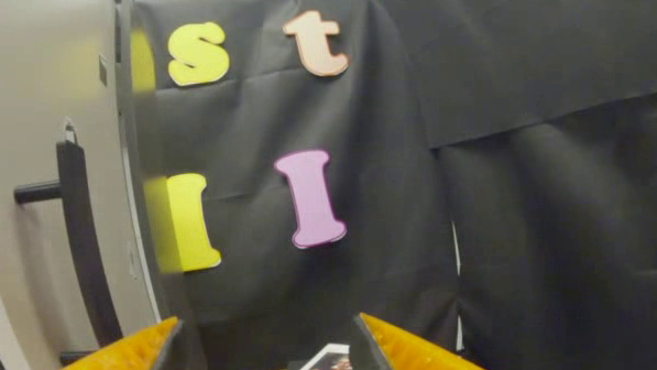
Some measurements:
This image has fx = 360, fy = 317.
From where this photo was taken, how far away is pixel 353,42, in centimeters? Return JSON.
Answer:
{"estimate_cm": 104.1}
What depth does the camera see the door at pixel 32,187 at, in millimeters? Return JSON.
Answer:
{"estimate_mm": 108}
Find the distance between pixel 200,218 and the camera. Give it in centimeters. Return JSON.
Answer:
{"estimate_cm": 86.1}
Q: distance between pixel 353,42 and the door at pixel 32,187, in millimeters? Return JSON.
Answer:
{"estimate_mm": 1087}
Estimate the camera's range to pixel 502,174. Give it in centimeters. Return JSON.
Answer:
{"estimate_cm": 80.8}
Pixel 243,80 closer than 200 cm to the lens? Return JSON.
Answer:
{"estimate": true}
